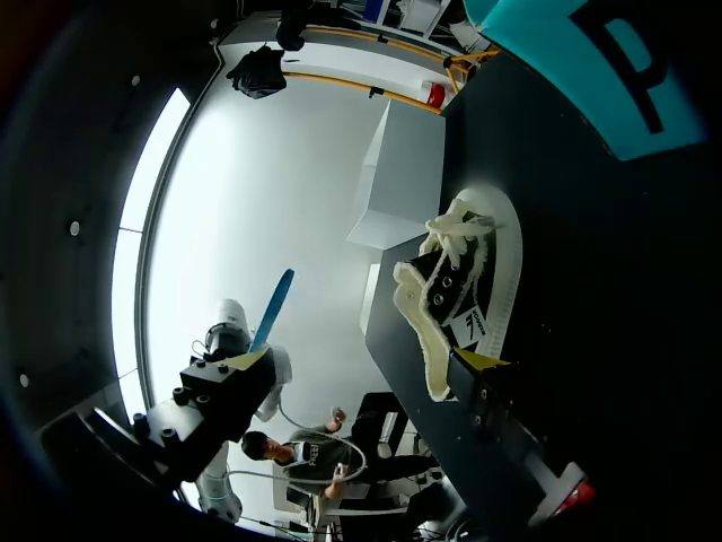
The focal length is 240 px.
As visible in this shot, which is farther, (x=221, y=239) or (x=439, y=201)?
(x=221, y=239)

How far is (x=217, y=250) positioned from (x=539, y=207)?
1798 mm

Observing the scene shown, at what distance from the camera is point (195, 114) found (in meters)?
1.430

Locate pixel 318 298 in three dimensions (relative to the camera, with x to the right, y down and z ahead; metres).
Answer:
(-0.313, 0.205, 1.632)

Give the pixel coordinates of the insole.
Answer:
(273, 308)

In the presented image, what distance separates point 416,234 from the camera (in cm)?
51.4

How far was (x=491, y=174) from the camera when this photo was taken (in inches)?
11.19

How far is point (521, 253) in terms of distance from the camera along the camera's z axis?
20.9 cm

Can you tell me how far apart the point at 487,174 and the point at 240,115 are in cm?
202.0

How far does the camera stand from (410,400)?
385 mm

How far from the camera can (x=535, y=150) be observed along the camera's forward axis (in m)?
0.194

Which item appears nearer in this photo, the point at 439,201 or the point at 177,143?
the point at 439,201

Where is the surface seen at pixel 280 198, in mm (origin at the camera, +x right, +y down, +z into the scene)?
(-586, -500, 1553)

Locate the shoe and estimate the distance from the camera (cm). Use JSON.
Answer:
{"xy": [457, 288], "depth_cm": 21.3}

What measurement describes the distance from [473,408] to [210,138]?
221.8 cm

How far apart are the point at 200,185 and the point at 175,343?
1305 mm

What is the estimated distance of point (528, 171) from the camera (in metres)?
0.208

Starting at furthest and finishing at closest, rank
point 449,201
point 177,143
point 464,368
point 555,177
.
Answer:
point 177,143 > point 449,201 > point 555,177 > point 464,368

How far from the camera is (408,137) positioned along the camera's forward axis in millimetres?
439
